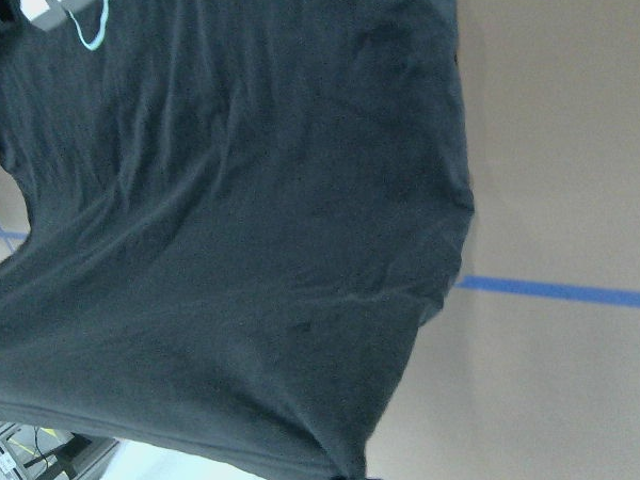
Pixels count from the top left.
Tell me how far into the scene the spot at (30, 118) sits, measured from the camera. [meters]
0.472 m.

Tell me how far into the scene the spot at (270, 99) sits, measured from the camera. [meters]
0.317 m.

Tell me how far into the scene the spot at (376, 275) sits, measured from the camera. [meters]
0.272 m.

Tell me how far into the scene the spot at (541, 383) sits, measured from the camera. [meters]
0.326 m.

Tell me how far into the scene the spot at (495, 213) sits, measured from the camera. [meters]
0.288 m.

